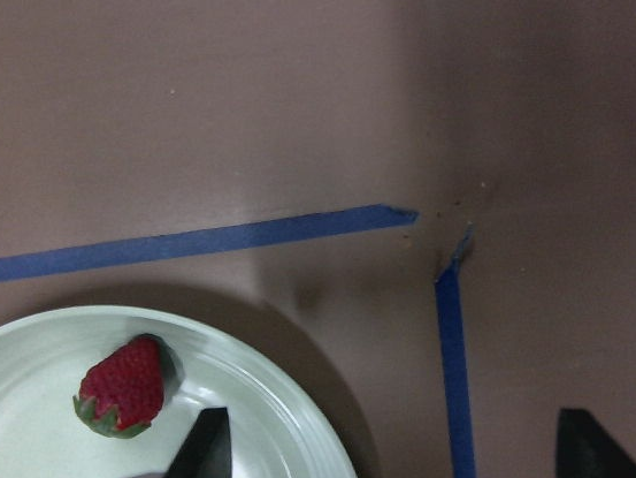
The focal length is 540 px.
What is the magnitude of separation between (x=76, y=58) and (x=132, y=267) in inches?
3.33

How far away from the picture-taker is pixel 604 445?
114 mm

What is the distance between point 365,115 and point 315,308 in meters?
0.080

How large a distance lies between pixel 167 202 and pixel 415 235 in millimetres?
101

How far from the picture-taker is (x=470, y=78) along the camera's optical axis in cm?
20.8

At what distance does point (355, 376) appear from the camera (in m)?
0.225

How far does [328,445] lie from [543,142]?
0.147 m

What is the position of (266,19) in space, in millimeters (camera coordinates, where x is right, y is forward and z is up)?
(-20, 210, 85)

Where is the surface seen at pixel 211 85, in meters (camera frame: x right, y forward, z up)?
(-0.042, 0.213, 0.060)

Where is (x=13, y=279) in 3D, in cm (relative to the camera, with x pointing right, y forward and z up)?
(-12.6, 22.8, -1.7)

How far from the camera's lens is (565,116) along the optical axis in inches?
8.21

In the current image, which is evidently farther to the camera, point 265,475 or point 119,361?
point 265,475

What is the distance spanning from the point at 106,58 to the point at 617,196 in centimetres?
21.0

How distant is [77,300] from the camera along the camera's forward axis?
22.8cm

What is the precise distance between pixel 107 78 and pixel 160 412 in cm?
13.7

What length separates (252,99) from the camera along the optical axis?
0.700 ft

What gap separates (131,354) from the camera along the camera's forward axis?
0.209 m

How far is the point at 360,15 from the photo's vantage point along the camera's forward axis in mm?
208

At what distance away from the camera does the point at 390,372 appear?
22.4cm
